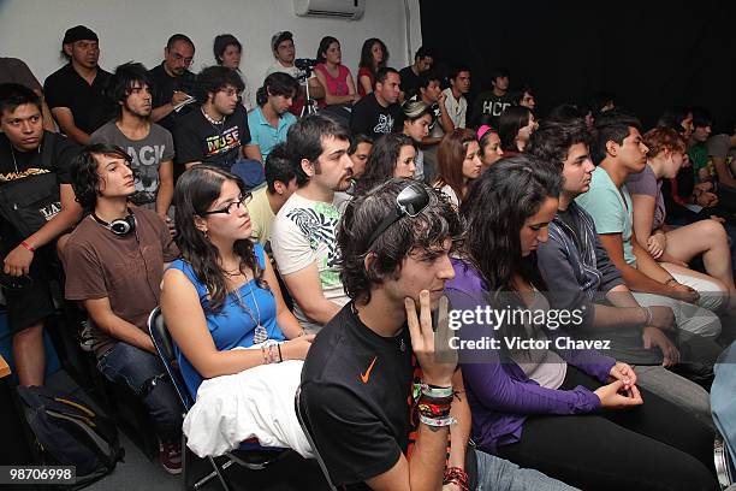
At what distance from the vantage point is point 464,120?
5.64 meters

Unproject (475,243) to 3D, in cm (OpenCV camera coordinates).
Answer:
(31, -1, 165)

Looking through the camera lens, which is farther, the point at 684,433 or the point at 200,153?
the point at 200,153

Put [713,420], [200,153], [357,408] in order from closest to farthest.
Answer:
[357,408], [713,420], [200,153]

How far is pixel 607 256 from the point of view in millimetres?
2264

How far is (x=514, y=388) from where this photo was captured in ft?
4.71

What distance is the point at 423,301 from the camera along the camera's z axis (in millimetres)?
1120

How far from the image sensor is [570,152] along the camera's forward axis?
2.20 m

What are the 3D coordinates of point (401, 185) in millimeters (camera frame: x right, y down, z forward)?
(71, -127, 1232)

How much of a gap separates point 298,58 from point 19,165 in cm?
328

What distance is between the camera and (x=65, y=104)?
3736 mm

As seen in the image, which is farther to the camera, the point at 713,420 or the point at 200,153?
the point at 200,153

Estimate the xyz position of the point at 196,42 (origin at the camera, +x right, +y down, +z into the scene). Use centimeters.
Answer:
(-141, -167, 476)

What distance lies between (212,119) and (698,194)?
10.5ft

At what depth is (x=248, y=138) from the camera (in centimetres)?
383

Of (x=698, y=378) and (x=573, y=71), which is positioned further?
(x=573, y=71)

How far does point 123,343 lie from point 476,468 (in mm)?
1313

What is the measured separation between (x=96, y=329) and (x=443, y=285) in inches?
60.0

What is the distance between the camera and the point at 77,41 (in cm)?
380

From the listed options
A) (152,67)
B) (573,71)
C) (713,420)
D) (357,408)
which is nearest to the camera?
(357,408)

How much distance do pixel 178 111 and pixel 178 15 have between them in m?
1.31

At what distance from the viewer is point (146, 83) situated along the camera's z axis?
3.05 meters

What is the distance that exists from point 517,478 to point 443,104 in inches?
169
